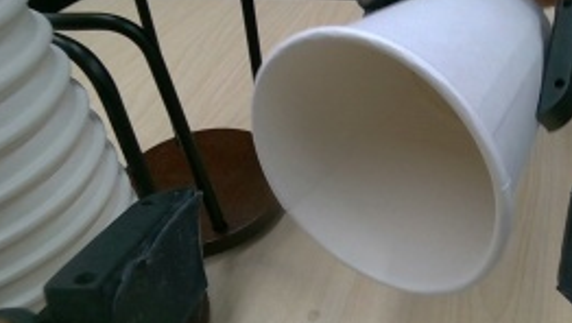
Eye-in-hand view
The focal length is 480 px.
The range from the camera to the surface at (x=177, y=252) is 85 mm.
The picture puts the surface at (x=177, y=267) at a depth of 85 mm.
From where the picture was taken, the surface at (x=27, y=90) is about 135 mm away.
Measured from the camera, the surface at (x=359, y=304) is 221 mm away.
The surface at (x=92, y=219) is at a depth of 158 mm.
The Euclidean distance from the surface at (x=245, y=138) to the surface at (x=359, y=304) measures 145 mm.
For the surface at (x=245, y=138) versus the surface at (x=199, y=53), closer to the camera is the surface at (x=245, y=138).
